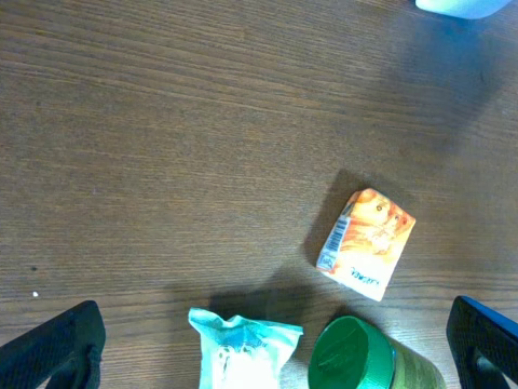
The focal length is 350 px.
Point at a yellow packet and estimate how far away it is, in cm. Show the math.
Pixel: (369, 233)
Edges: (345, 285), (389, 198)
Apparent span = √((389 − 345)² + (285 − 198)²) = 97 px
Physical span ≈ 7.7 cm
Distance from the camera = focal length × physical span / apparent span = 350 × 7.7 / 97 = 27.8 cm
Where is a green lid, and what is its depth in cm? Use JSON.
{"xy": [353, 365], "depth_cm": 23.8}
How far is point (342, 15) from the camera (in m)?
0.296
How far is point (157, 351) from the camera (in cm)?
24.8
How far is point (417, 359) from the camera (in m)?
0.259
